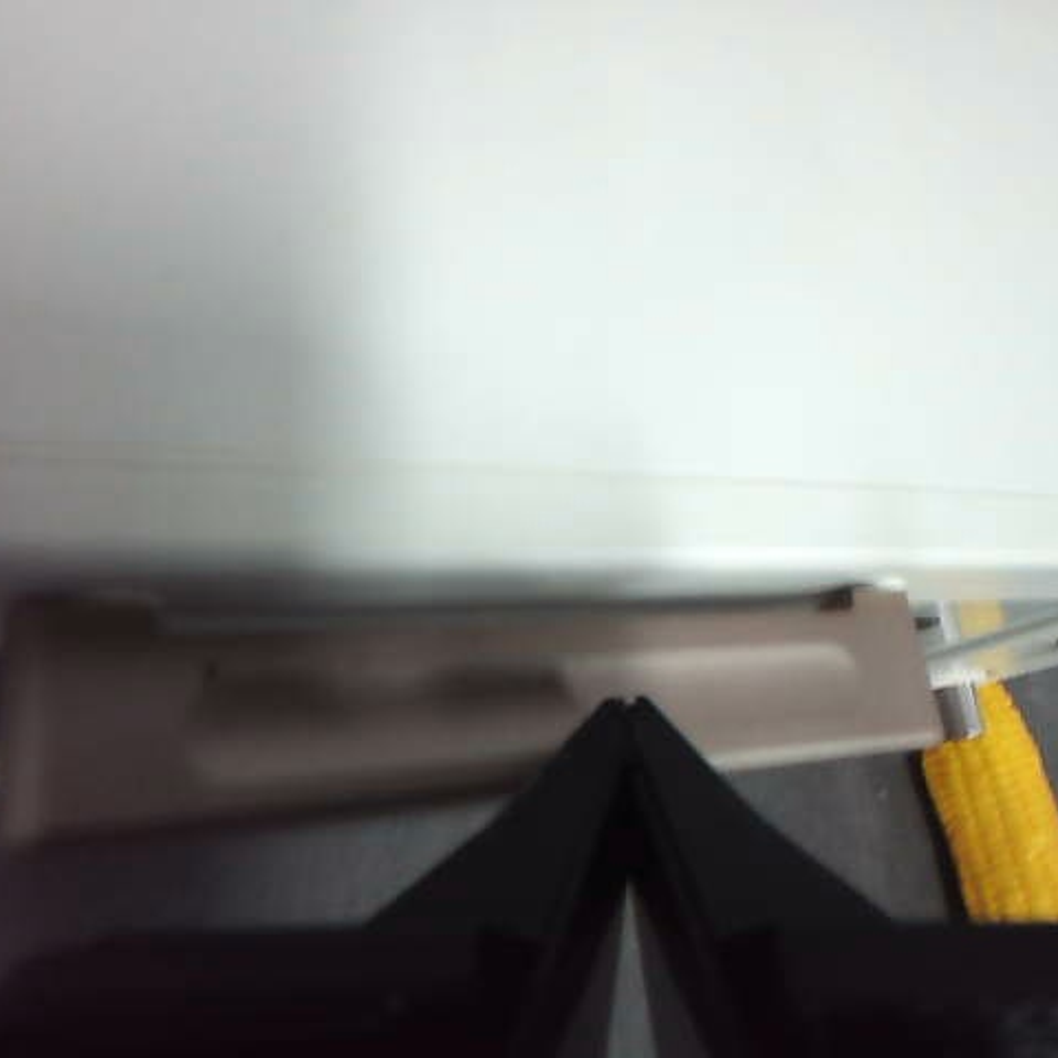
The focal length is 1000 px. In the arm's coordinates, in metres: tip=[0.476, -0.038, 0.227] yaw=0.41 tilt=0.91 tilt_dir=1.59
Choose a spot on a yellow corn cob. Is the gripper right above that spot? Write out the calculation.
Yellow corn cob: pixel (1003, 803)
Going straight down, the gripper lands at: (317, 918)
Gap right in the picture ≈ 0.242 m
Gap up in the picture ≈ 0.047 m
Picture right, in the arm's axes = (cos(yaw), sin(yaw)) = (cos(0.41), sin(0.41)) = (0.917, 0.399)
Picture up, in the arm's axes = (-sin(yaw), cos(yaw)) = (-0.399, 0.917)
Move = gap right × picture right + gap up × picture up = 0.242 × (0.917, 0.399) + 0.047 × (-0.399, 0.917) = (0.203, 0.140) m
New position = tip + move = (0.476, -0.038) + (0.203, 0.140) = (0.679, 0.102) m
Length of the move = √(0.203² + 0.140²) = 0.247 m
Lined up (within 0.02 m)? 0.247 ≥ 0.02, so no
